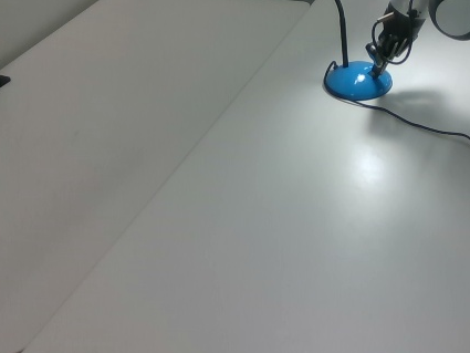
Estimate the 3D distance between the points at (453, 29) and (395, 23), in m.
0.179
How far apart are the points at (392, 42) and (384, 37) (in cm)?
2.3
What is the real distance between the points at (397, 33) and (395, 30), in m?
0.008
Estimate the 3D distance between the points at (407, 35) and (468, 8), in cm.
21.3
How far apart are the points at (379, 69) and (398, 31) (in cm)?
12.6
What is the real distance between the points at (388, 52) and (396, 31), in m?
0.066
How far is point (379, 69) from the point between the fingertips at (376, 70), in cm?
2.0
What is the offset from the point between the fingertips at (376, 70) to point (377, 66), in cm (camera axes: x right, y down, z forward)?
-0.1, -0.3, -2.8
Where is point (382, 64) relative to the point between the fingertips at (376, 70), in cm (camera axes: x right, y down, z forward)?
0.7, -0.7, -3.0
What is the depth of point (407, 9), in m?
1.191
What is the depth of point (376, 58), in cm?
128.8
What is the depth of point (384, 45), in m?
1.277
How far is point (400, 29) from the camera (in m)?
1.233
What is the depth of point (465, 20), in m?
1.053
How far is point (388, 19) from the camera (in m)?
1.238
